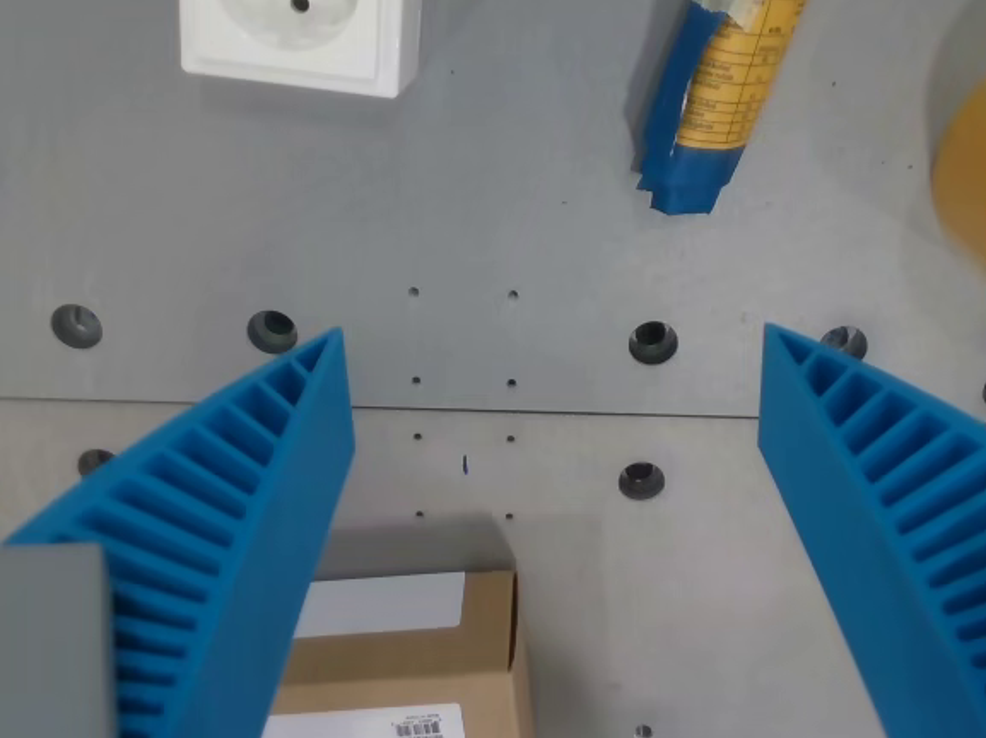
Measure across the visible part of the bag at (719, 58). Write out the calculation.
Actual span ≈ 3.3 cm
Opposite edges: (676, 40), (773, 80)
Span in pixels = √((773 - 676)² + (80 - 40)²) = 105 px
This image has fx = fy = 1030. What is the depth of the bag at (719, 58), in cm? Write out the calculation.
Distance from the camera = focal length × actual span / span in pixels = 1030 × 3.3 / 105 = 32.4 cm
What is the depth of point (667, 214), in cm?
32.7
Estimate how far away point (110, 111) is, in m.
0.344
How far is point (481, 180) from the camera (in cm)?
35.5
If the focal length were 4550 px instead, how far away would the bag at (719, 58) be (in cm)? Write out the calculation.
Distance from the camera = focal length × actual span / span in pixels = 4550 × 3.3 / 105 = 143.0 cm
